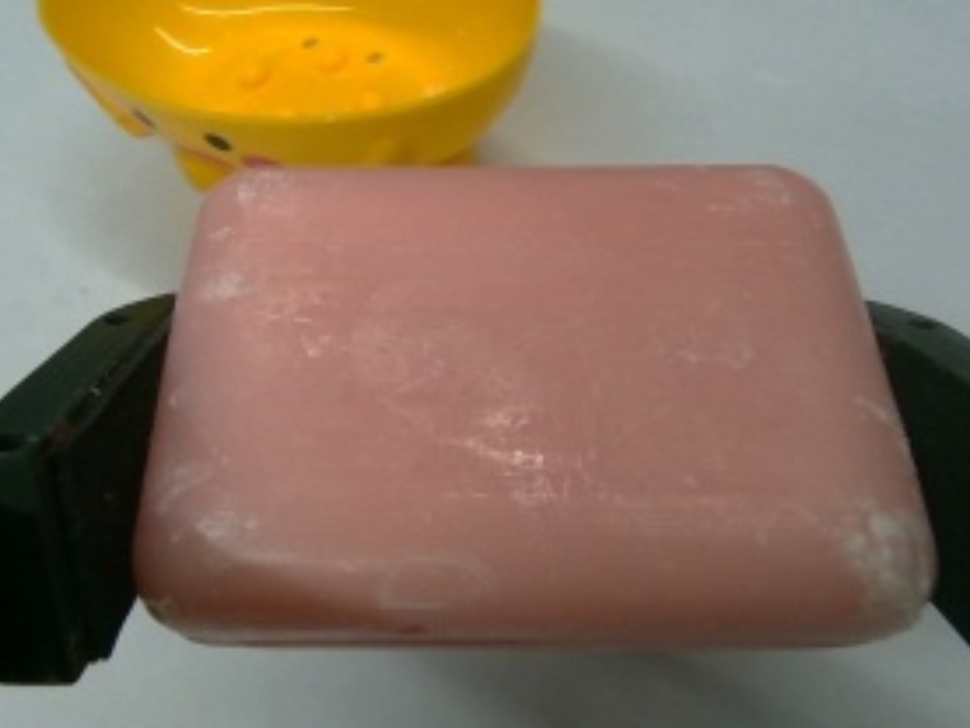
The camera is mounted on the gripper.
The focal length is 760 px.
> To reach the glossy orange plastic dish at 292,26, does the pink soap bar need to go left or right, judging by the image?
left
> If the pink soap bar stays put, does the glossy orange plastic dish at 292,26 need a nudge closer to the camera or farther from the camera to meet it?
closer
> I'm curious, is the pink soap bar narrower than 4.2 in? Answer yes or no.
yes
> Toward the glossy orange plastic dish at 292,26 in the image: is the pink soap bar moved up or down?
up
